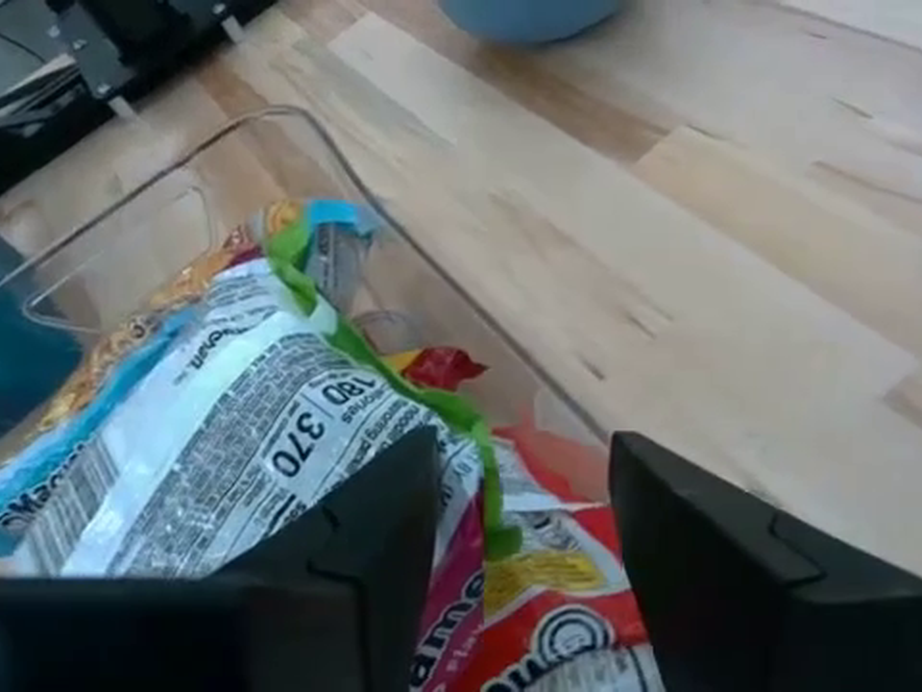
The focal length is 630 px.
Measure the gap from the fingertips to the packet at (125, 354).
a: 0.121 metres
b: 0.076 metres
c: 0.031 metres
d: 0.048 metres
a
